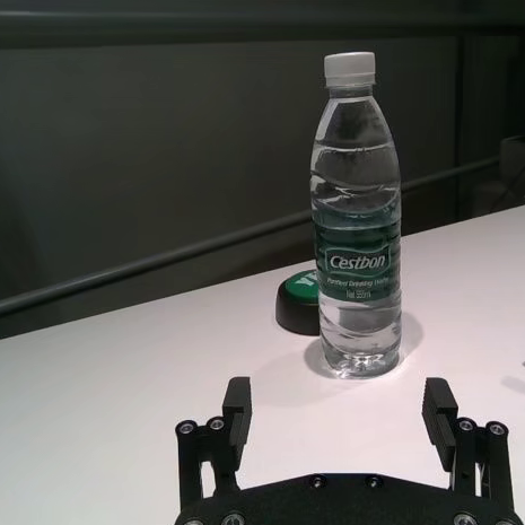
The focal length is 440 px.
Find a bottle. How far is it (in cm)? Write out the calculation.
Pixel: (355, 163)
Edges: (348, 54), (365, 376)
Span in the image = √((365 - 348)² + (376 - 54)²) = 322 px
Physical span ≈ 22.3 cm
Distance from the camera = focal length × physical span / span in the image = 440 × 22.3 / 322 = 30.5 cm
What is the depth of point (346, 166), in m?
0.286
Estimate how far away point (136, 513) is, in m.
0.242
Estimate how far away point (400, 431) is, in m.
0.283
